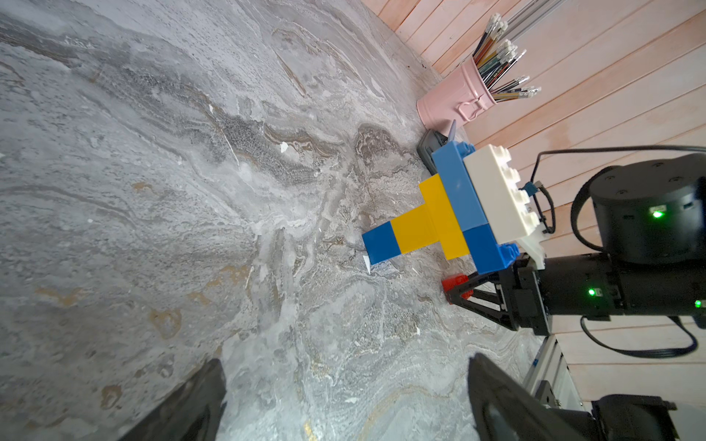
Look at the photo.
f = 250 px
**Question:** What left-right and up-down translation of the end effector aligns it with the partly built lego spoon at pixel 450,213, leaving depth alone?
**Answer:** To face the partly built lego spoon at pixel 450,213 head-on, the hand should translate 78 millimeters right and 12 millimeters up.

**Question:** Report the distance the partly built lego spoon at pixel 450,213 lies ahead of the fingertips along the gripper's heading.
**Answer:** The along-axis distance from the fingertips to the partly built lego spoon at pixel 450,213 works out to 105 millimeters.

